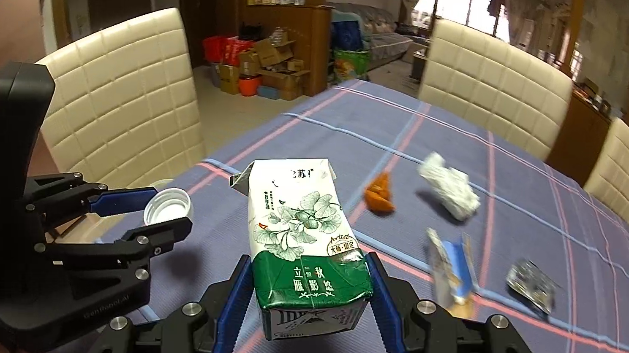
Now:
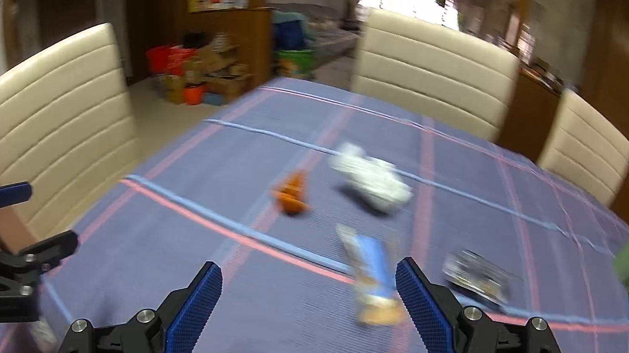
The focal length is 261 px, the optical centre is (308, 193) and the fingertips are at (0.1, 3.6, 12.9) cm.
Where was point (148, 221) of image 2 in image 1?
[234, 206]
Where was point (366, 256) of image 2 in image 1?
[450, 259]
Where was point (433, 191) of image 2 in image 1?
[496, 203]
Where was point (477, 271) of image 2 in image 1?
[531, 281]
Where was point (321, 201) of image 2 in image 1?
[403, 203]
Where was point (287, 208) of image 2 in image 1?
[375, 207]
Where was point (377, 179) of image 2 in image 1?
[456, 188]
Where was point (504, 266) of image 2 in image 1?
[555, 279]
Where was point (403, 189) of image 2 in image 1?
[476, 200]
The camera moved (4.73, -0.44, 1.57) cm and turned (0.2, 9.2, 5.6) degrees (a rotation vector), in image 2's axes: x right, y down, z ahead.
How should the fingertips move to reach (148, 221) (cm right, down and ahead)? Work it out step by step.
Same point in image 1: (234, 206)
Lens distortion: too large to triangulate
Estimated depth ≈ 23.0 cm
Right of the camera ≈ -16.3 cm
Down from the camera ≈ 2.8 cm
Offset = (right, down, depth) − fingertips = (-16.3, 2.8, 23.0) − (0.1, 3.6, 12.9) = (-16.4, -0.8, 10.1) cm
Between the fingers? no
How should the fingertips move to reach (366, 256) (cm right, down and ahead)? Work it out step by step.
Same point in image 1: (450, 259)
Lens distortion: too large to triangulate
Estimated depth ≈ 20.4 cm
Right of the camera ≈ 4.8 cm
Down from the camera ≈ 5.1 cm
Offset = (right, down, depth) − fingertips = (4.8, 5.1, 20.4) − (0.1, 3.6, 12.9) = (4.7, 1.5, 7.5) cm
Between the fingers? no
